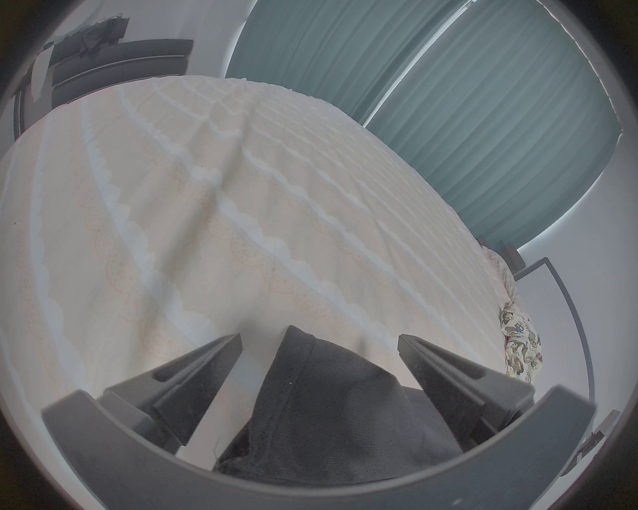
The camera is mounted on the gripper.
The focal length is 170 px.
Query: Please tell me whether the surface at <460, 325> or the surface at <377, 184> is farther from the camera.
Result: The surface at <377, 184>
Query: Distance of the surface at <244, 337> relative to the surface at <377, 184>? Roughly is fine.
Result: About 0.36 meters
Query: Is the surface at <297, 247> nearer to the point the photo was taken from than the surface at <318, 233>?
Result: Yes
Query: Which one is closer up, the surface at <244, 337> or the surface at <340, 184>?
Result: The surface at <244, 337>
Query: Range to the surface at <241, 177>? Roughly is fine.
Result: About 0.15 meters
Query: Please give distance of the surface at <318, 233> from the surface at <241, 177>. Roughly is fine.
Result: About 0.09 meters
